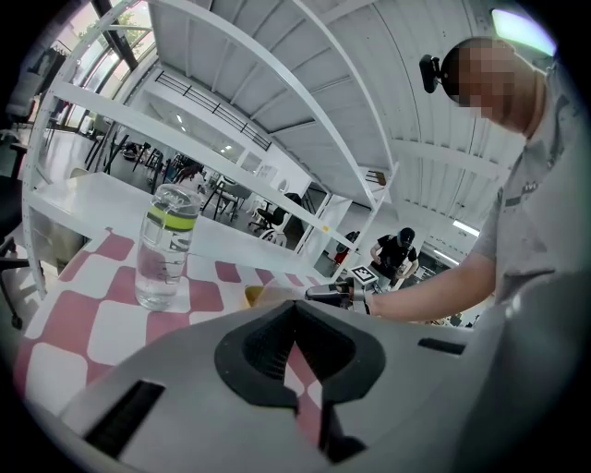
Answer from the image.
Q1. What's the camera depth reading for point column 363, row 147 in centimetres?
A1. 106.7

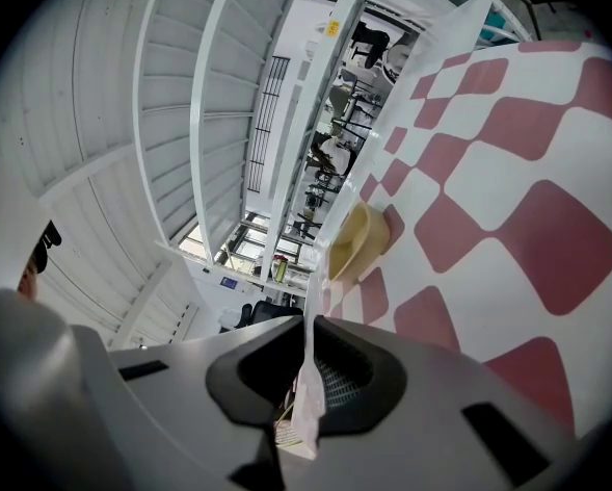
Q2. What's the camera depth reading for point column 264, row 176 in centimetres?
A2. 651.5

